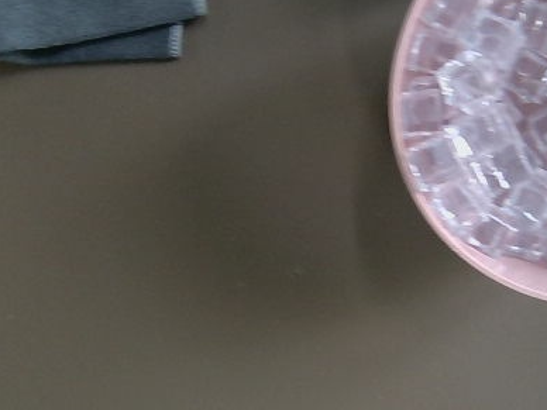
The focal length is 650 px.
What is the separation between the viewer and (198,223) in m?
0.404

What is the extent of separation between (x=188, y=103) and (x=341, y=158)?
0.324ft

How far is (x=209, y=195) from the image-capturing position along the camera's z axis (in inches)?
15.81

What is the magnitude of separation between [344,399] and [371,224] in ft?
0.365

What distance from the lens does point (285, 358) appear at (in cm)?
40.8

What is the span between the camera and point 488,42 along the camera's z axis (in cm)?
34.2

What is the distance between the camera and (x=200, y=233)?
404 mm

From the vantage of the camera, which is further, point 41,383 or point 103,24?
point 41,383

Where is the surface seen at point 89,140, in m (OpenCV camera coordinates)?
(-0.111, -0.040, 0.403)

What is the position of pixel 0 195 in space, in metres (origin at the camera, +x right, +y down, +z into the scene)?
(-0.167, -0.006, 0.411)

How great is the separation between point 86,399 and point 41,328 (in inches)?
2.07

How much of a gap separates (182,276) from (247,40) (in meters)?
0.150

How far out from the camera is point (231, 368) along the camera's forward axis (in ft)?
1.349

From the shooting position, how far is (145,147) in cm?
40.1

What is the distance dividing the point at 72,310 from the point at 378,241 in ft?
0.638

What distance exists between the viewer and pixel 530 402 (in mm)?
401

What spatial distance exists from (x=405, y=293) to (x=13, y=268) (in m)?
0.243

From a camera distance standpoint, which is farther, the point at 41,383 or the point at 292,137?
the point at 41,383

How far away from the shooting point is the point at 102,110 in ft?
1.315

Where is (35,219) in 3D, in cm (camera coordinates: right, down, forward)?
(-14.5, 0.9, 41.1)
